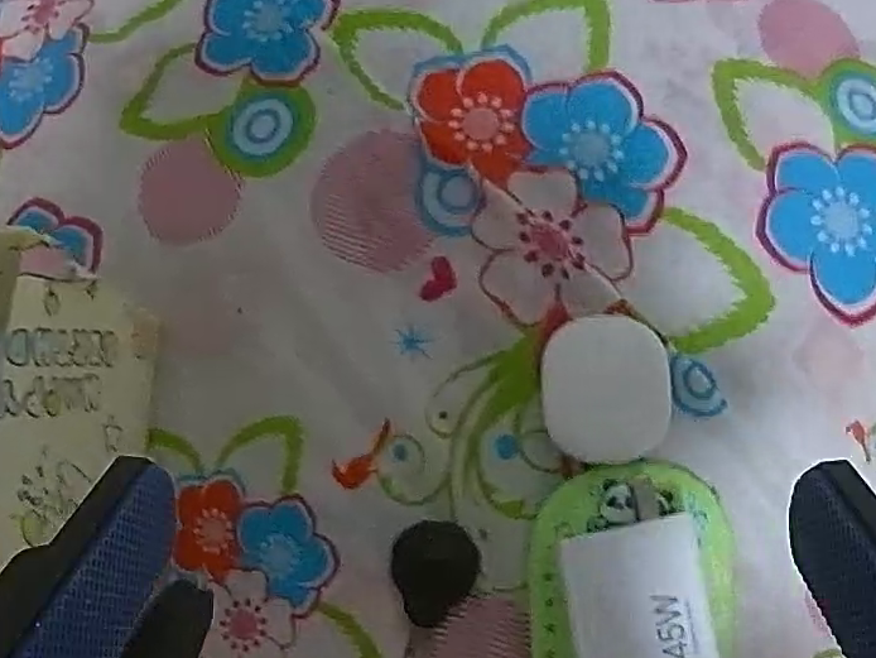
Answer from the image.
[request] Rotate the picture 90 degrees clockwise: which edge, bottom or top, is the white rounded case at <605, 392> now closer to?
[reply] bottom
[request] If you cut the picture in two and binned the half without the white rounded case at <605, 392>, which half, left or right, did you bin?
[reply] left
